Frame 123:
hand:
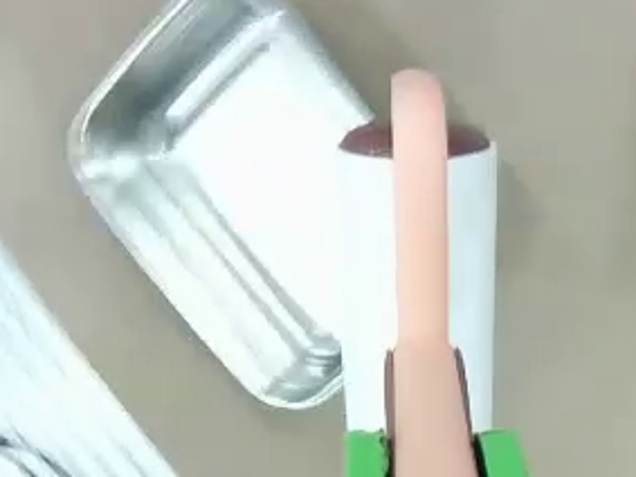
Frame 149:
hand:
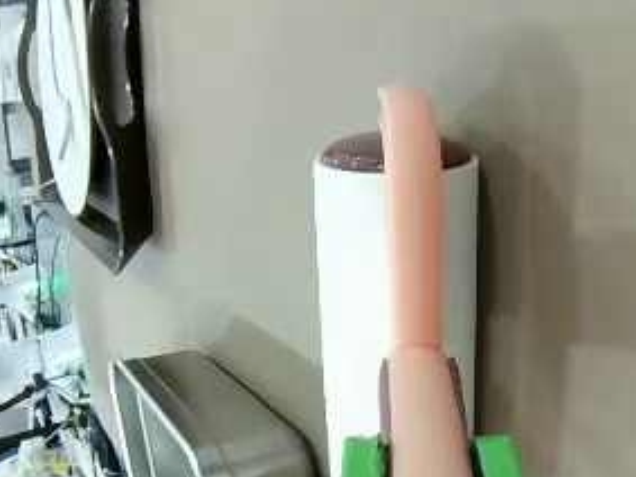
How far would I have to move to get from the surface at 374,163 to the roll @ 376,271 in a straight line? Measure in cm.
3

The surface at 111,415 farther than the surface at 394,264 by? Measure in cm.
69

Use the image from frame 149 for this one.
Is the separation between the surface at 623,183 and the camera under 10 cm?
no

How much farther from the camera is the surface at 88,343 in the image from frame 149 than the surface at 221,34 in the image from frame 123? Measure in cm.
50

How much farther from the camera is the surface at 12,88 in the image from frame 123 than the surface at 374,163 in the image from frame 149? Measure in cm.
28

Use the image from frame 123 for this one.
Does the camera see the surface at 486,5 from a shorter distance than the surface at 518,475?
no

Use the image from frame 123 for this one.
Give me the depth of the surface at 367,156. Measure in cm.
21

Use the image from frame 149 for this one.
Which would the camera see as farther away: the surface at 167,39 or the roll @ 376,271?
surface at 167,39

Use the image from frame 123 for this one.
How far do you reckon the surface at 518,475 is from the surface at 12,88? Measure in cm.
43

